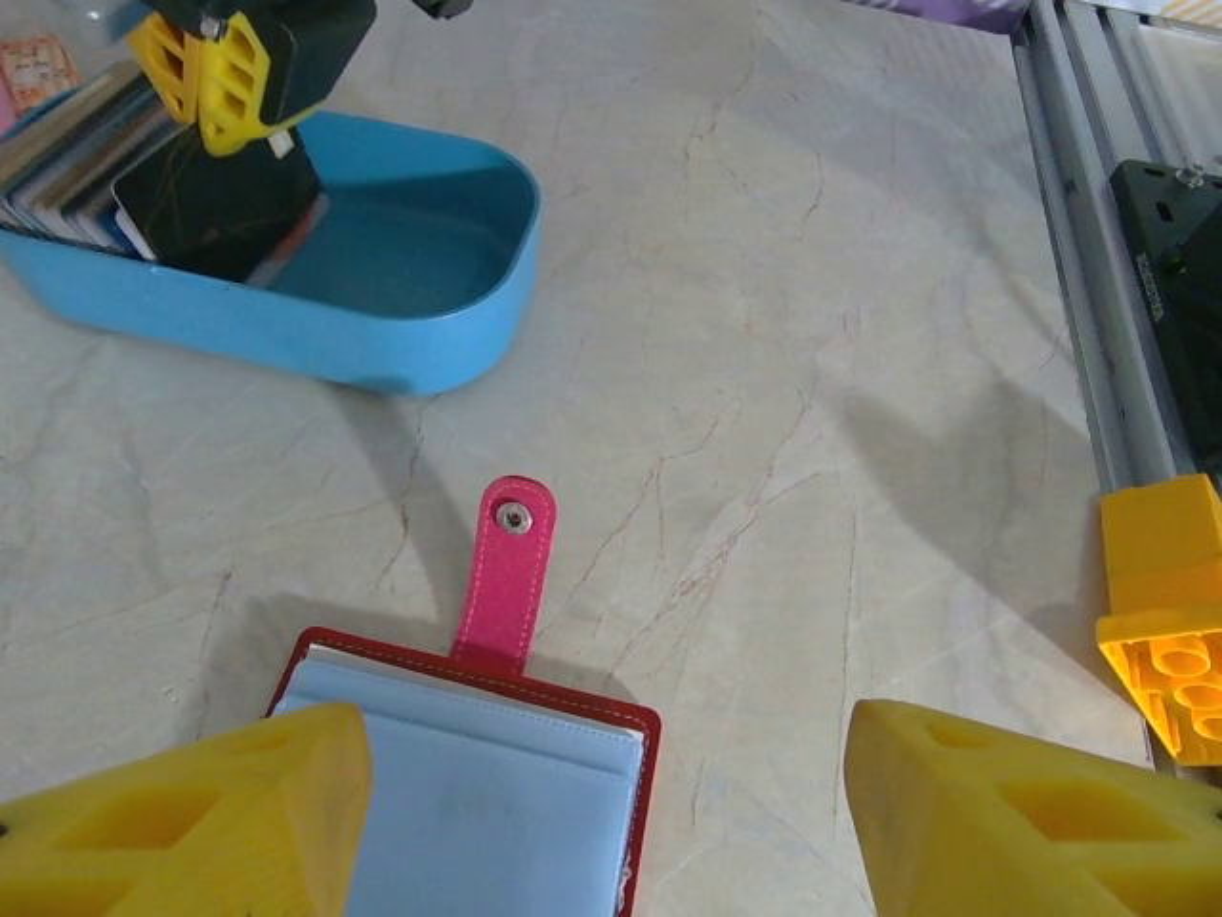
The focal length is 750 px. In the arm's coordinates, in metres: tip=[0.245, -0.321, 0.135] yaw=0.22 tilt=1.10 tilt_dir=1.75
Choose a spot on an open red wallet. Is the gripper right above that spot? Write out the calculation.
Open red wallet: pixel (476, 765)
Spot straight below the gripper: (568, 879)
Offset right in the image ≈ -0.024 m
Offset up in the image ≈ 0.026 m
Image right, in the arm's axes = (cos(yaw), sin(yaw)) = (cos(0.22), sin(0.22)) = (0.976, 0.218)
Image up, in the arm's axes = (-sin(yaw), cos(yaw)) = (-0.218, 0.976)
Move = offset right × image right + offset up × image up = -0.024 × (0.976, 0.218) + 0.026 × (-0.218, 0.976) = (-0.029, 0.020) m
Goal = tip + move = (0.245, -0.321) + (-0.029, 0.020) = (0.216, -0.301) m
Length of the move = √((-0.029)² + 0.020²) = 0.035 m
Lined up (within 0.02 m)? 0.035 ≥ 0.02, so no
